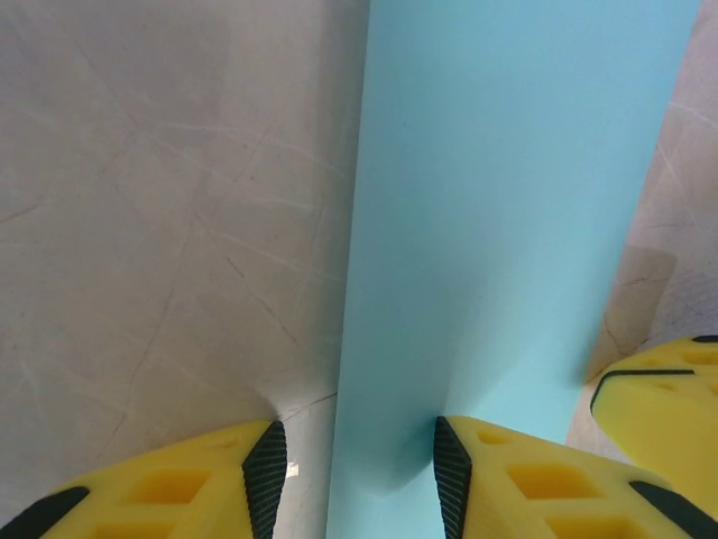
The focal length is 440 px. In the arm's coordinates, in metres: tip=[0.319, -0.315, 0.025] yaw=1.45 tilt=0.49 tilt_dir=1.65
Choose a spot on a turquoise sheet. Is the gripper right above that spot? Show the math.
Turquoise sheet: pixel (512, 115)
Going straight down, the gripper lands at: (345, 424)
Error right in the image ≈ 0.037 m
Error up in the image ≈ 0.064 m
Image right, in the arm's axes = (cos(yaw), sin(yaw)) = (cos(1.45), sin(1.45)) = (0.121, 0.993)
Image up, in the arm's axes = (-sin(yaw), cos(yaw)) = (-0.993, 0.121)
Move = error right · image right + error up · image up = 0.037 · (0.121, 0.993) + 0.064 · (-0.993, 0.121) = (-0.059, 0.044) m
Target = tip + move = (0.319, -0.315) + (-0.059, 0.044) = (0.260, -0.271) m
Length of the move = √((-0.059)² + 0.044²) = 0.074 m
Lined up (within 0.02 m)? 0.074 ≥ 0.02, so no
